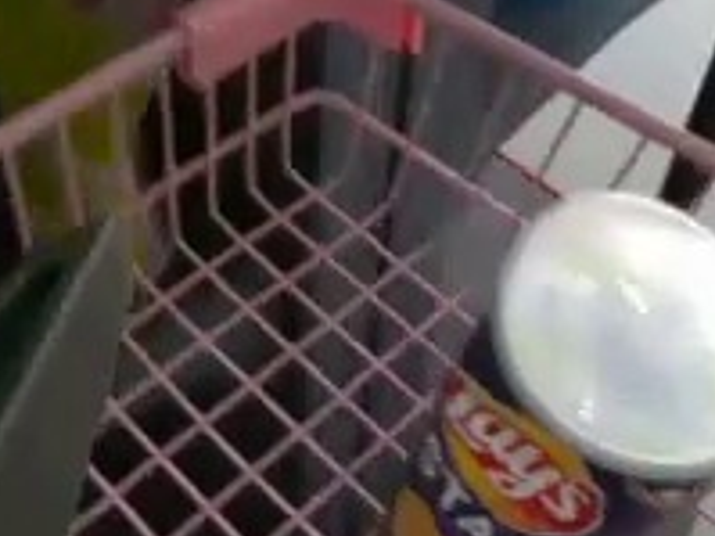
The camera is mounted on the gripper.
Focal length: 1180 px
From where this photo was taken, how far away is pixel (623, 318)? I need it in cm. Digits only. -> 26.9
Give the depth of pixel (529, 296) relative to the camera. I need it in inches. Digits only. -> 10.6
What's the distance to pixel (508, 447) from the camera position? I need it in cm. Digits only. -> 27.6
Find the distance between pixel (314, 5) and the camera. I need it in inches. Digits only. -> 17.2
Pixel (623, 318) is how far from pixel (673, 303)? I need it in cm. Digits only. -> 1.4
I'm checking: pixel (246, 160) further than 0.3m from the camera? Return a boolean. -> True
